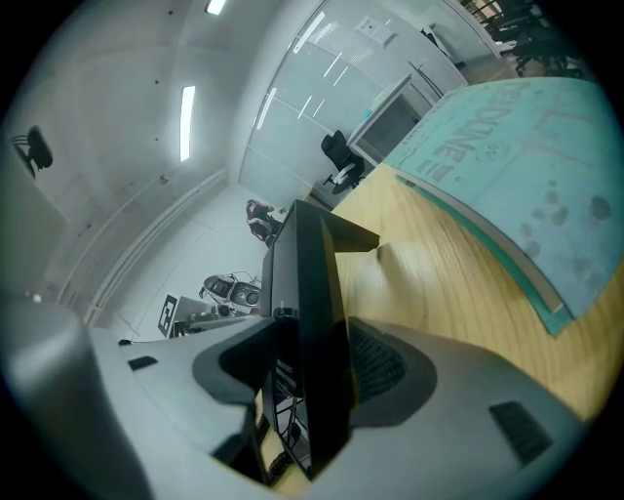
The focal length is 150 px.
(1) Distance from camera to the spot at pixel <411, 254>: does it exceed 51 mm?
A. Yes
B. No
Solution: A
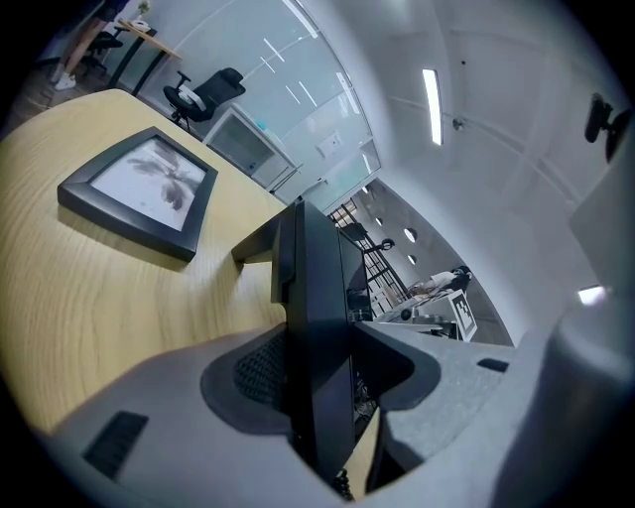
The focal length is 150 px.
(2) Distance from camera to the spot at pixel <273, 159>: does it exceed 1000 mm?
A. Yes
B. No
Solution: A
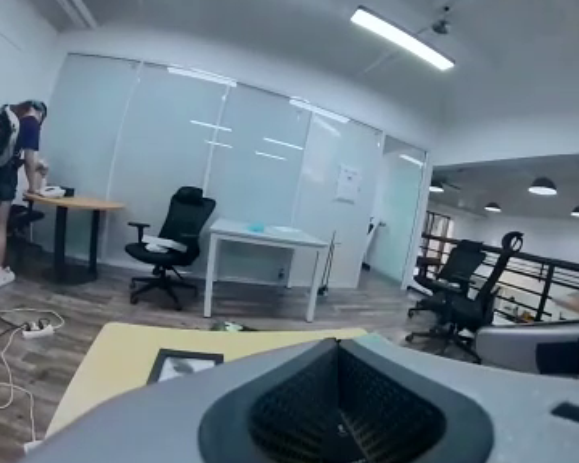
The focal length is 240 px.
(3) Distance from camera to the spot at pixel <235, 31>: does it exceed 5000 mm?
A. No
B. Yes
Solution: A
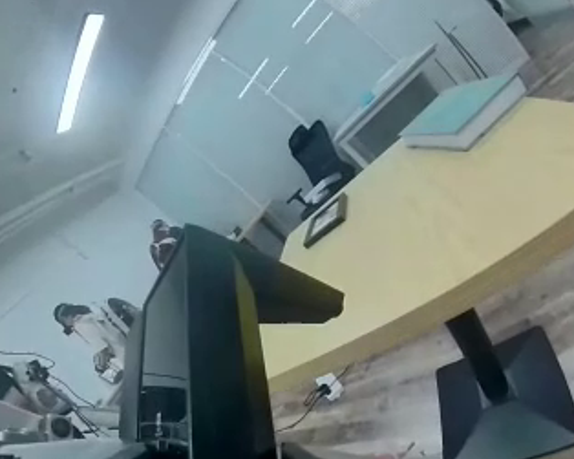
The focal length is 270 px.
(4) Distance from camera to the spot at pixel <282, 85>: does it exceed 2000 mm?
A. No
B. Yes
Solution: B
